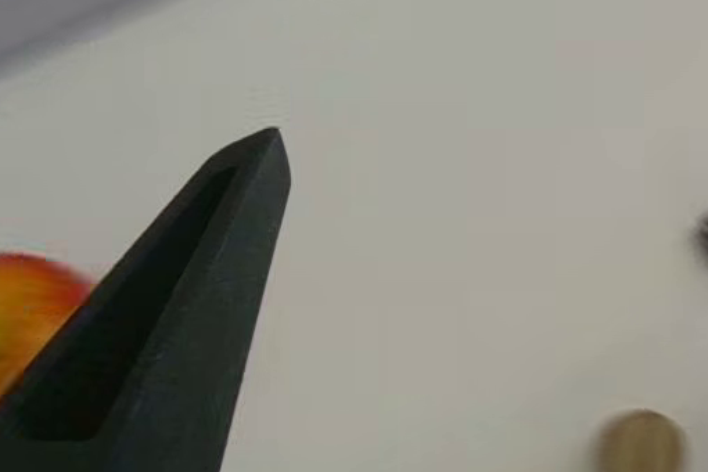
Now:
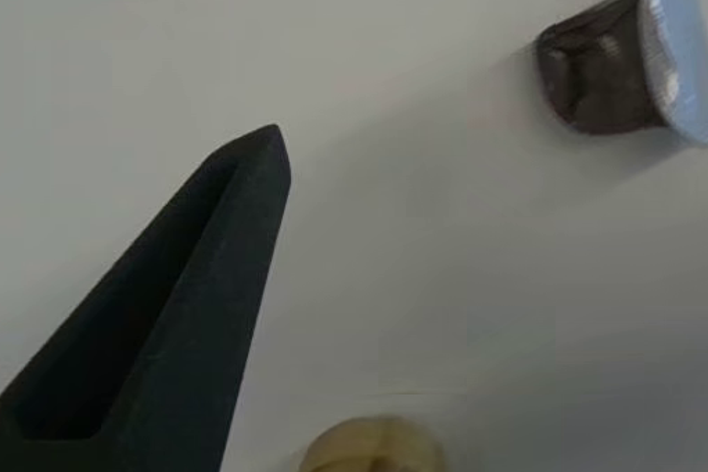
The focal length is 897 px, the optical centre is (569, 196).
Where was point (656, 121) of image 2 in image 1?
out of view
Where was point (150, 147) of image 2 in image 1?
[523, 282]
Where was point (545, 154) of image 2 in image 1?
[706, 279]
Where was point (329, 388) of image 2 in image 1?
[610, 398]
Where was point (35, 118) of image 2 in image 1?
[470, 271]
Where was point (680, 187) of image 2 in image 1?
out of view
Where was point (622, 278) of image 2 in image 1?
out of view
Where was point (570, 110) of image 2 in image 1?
out of view
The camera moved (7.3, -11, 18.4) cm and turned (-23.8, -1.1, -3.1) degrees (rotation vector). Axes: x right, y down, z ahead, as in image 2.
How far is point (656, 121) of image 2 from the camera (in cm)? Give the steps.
Match in image 1: out of view, so can't triangulate
Depth ≈ 15.8 cm
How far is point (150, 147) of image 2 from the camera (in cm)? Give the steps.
Match in image 1: (523, 282)
Lens distortion: small
With the camera's turn undone = (523, 282) rotated by (23.8, 1.1, 3.1) degrees = (544, -103)
Parallax in x = 544 − 150 = 394 px
Pixels from centre = 544 − 569 = -25 px
Depth = (focal length × move right − pixels from centre × move ahead) ÷ parallax = (897 × 7.3 − (-25) × 18.4) ÷ 394 = (6548.1 − (-460)) ÷ 394 = 7008.1 ÷ 394 = 17.8 cm
